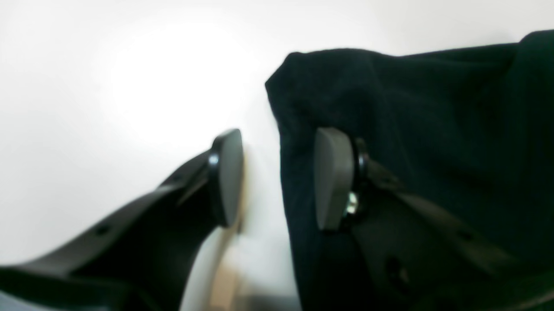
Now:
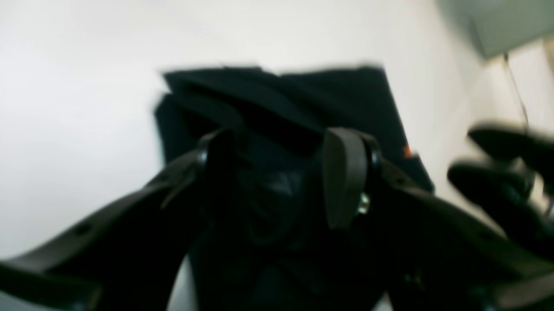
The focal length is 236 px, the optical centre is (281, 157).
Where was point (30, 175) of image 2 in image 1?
[97, 203]
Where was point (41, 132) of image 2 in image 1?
[109, 145]
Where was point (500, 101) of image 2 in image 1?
out of view
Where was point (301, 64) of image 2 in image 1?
[462, 25]
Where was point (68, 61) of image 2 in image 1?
[139, 44]
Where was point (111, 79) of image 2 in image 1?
[191, 66]
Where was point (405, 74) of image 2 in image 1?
out of view
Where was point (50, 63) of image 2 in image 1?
[118, 48]
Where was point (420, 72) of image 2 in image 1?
out of view
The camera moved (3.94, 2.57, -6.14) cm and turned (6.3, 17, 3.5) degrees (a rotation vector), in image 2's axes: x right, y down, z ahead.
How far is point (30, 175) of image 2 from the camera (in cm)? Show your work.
Match in image 1: (97, 203)
Lens distortion: too large to triangulate
Estimated depth: about 13.4 cm
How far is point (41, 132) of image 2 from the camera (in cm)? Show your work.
Match in image 1: (109, 145)
Lens distortion: small
With the camera's turn undone = (109, 145) rotated by (-6.3, -17, -3.5) degrees = (-34, 188)
Shift in x = -34 - 41 = -75 px
Pixels from centre = -34 - 281 = -315 px
Depth = (focal length * move right - pixels from centre * move ahead) / shift = (236 * 3.94 - (-315) * (-6.14)) / (-75) = (929.84 - 1934.1) / (-75) = -1004.26 / (-75) = 13.4 cm
